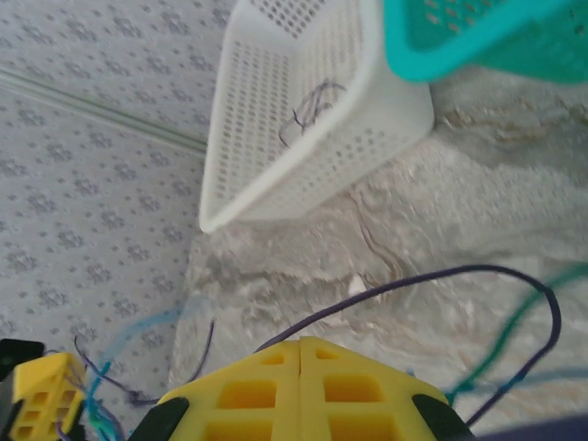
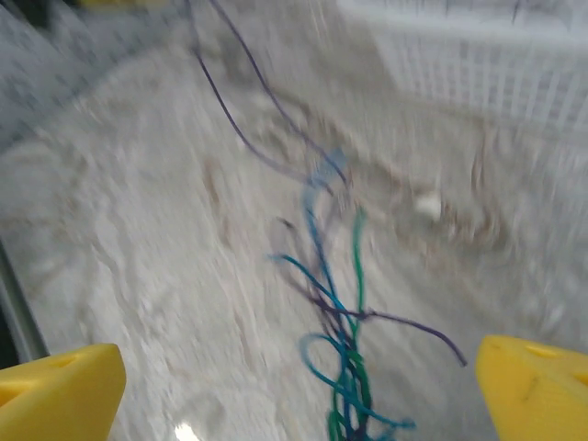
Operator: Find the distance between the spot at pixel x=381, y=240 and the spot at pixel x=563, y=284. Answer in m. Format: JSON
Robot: {"result_m": 0.114}
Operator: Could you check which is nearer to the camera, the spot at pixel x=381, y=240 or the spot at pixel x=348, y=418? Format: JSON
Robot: {"result": "spot at pixel x=348, y=418"}
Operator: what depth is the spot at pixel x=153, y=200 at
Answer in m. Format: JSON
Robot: {"result_m": 0.364}
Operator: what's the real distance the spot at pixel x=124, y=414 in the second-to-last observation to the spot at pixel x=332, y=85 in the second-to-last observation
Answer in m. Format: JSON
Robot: {"result_m": 0.700}
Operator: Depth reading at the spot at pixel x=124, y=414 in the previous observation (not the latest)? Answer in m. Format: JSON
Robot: {"result_m": 0.683}
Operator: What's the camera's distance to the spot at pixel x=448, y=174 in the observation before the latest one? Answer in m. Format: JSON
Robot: {"result_m": 0.256}
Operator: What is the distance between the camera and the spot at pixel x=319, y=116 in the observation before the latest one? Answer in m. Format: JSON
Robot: {"result_m": 0.421}
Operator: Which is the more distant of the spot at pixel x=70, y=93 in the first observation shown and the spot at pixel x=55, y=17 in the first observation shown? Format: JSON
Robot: {"result": "spot at pixel x=70, y=93 in the first observation shown"}
